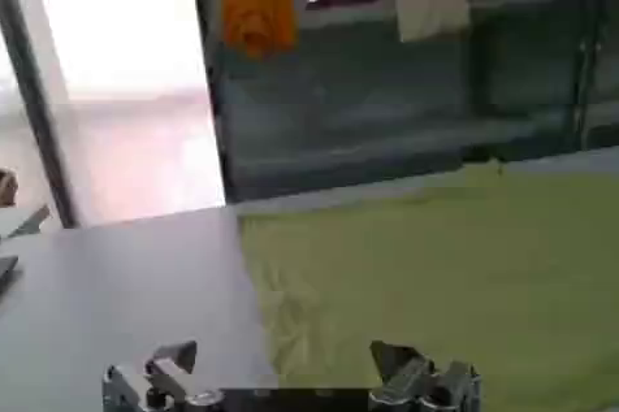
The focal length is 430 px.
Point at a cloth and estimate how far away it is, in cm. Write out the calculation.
Pixel: (259, 20)
Edges: (224, 29), (297, 29)
Apparent size = 297 − 224 = 73 px
Real size ≈ 18.0 cm
Depth = focal length × real size / apparent size = 430 × 18.0 / 73 = 106.0 cm
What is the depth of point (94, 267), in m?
0.52
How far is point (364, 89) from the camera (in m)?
1.49
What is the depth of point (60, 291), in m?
0.47
